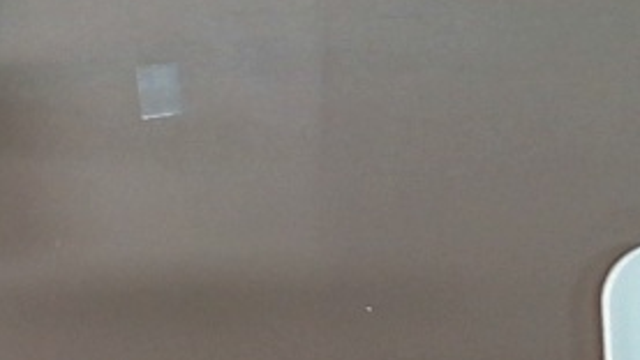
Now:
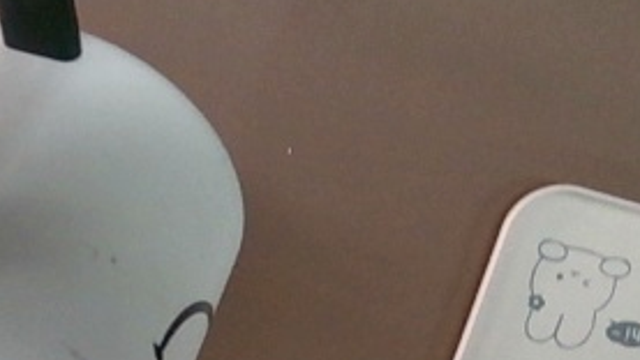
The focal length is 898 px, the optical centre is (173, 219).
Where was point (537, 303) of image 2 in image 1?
out of view
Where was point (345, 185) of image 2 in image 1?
[434, 321]
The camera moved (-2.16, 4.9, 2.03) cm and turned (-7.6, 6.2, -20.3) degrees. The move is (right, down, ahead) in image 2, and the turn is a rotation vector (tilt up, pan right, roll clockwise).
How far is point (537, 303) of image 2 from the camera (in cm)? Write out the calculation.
Same point in image 1: out of view, so can't triangulate
Estimated depth ≈ 54.0 cm
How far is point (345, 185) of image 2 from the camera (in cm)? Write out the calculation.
Same point in image 1: (434, 321)
Lens distortion: small
Without the rotation = (434, 321) rotated by (7.6, -6.2, 20.3) degrees = (302, 267)
Shift in y = 267 - 185 = 82 px
Pixels from centre = 267 - 219 = 48 px
Depth = (focal length · move down - pixels from centre · move ahead) / shift = (898 · 4.9 - 48 · 2.03) / 82 = (4400.2 - 97.44) / 82 = 4302.76 / 82 = 52.5 cm
